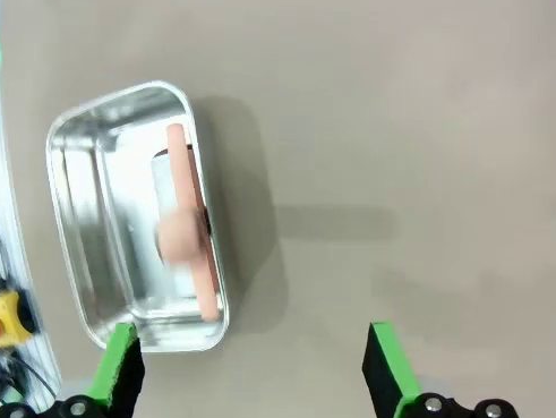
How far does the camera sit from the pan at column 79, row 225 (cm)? Roughly 30.5 cm.
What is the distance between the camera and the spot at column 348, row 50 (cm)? It's 28.1 cm away.
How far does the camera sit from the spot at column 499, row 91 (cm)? 25.9 cm from the camera.
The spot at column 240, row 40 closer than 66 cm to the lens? yes
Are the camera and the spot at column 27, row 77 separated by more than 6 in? yes
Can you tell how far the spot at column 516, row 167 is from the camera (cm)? It's roughly 26.1 cm from the lens.
